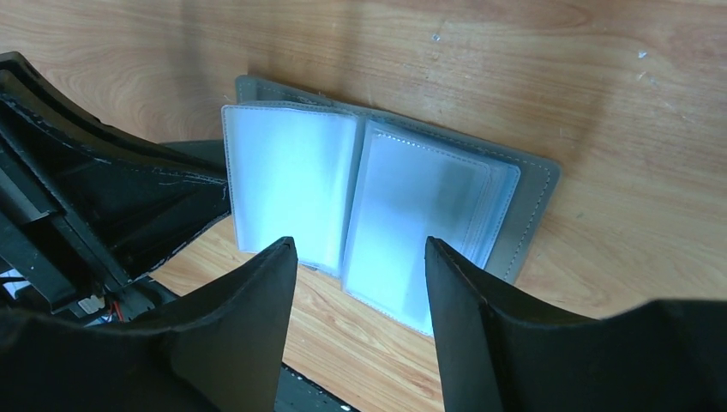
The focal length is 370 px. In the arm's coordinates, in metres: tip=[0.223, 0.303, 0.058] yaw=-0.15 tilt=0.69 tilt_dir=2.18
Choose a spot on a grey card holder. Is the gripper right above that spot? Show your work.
Grey card holder: at (357, 179)
Where the gripper would land: (375, 223)
Error right in the image ≈ -0.010 m
Error up in the image ≈ 0.020 m
Image right, in the arm's axes = (cos(yaw), sin(yaw)) = (cos(-0.15), sin(-0.15)) = (0.989, -0.149)
Image up, in the arm's axes = (-sin(yaw), cos(yaw)) = (0.149, 0.989)
Move = error right × image right + error up × image up = -0.010 × (0.989, -0.149) + 0.020 × (0.149, 0.989) = (-0.007, 0.021) m
New position = tip + move = (0.223, 0.303) + (-0.007, 0.021) = (0.216, 0.324) m
Length of the move = √((-0.007)² + 0.021²) = 0.022 m
Lined up (within 0.02 m)? 0.022 ≥ 0.02, so no
